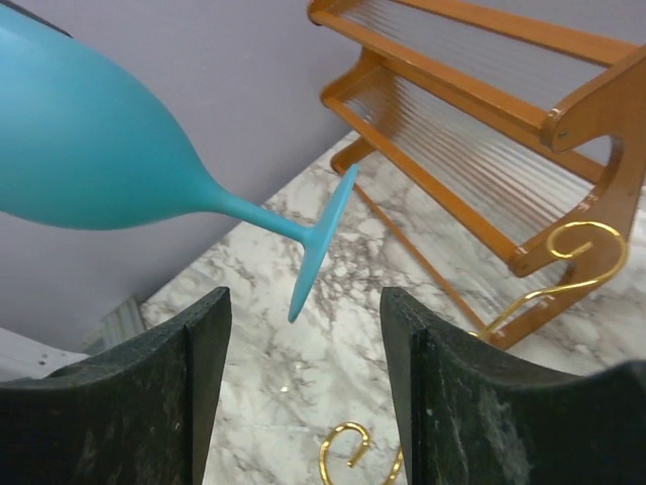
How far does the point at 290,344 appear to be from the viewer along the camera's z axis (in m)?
0.628

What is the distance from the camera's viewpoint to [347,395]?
1.768 feet

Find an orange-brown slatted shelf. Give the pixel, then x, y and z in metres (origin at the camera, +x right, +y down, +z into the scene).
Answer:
(596, 111), at (0.195, -0.096, 0.283)

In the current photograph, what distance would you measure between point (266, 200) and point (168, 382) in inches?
34.10

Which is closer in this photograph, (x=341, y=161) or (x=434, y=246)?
(x=434, y=246)

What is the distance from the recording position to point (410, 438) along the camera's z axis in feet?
0.333

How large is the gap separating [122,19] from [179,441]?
0.726 metres

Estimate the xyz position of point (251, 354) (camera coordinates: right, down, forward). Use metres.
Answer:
(-0.119, 0.179, 0.647)

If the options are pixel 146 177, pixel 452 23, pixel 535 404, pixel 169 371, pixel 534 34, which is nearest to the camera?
pixel 535 404

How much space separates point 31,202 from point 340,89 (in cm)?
63.2

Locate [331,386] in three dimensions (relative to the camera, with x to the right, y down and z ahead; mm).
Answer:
(9, 199, 557)

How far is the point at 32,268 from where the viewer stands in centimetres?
73.8

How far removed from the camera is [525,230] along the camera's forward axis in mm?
572

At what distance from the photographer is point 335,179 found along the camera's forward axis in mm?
825

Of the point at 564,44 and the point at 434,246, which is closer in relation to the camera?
the point at 564,44

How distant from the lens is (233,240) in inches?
33.15

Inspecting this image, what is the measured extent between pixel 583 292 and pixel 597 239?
0.104 m

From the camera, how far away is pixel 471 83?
14.04 inches
